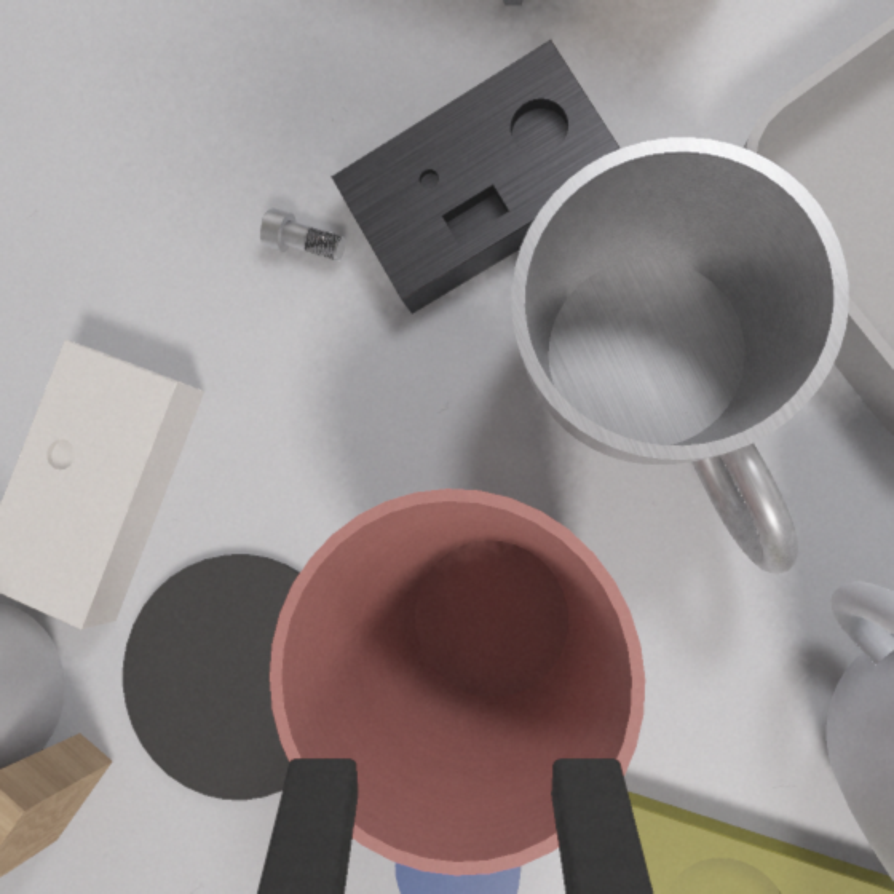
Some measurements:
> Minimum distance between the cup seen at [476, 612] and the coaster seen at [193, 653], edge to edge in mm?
23 mm
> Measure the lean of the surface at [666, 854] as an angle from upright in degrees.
90°
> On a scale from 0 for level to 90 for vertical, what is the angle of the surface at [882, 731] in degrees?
87°
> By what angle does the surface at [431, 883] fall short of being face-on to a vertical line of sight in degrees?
0°
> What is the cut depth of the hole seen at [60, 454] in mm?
3 mm
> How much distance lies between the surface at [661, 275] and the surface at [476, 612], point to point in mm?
143 mm
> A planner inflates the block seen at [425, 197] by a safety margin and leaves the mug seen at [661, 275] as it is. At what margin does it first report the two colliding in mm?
18 mm
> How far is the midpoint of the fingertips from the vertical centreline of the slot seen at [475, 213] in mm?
143 mm
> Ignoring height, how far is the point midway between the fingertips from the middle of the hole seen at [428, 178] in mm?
159 mm
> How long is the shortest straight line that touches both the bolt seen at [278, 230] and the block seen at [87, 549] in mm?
62 mm
